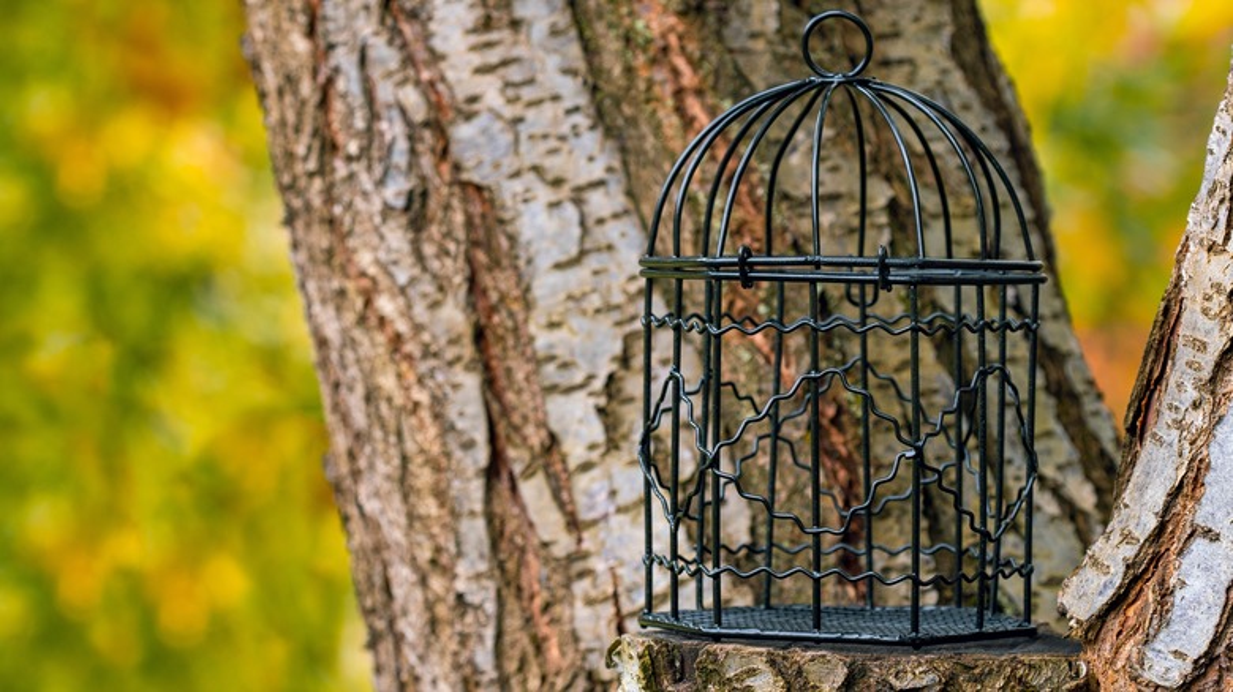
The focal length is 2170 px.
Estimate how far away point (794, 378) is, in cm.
83.1
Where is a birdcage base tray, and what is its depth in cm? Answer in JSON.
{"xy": [844, 624], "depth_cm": 73.0}
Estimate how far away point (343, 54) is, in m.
0.878
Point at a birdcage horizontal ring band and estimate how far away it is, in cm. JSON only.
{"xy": [857, 277], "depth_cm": 66.3}
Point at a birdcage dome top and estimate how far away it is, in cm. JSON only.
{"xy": [840, 188], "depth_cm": 85.0}
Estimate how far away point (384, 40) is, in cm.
86.9
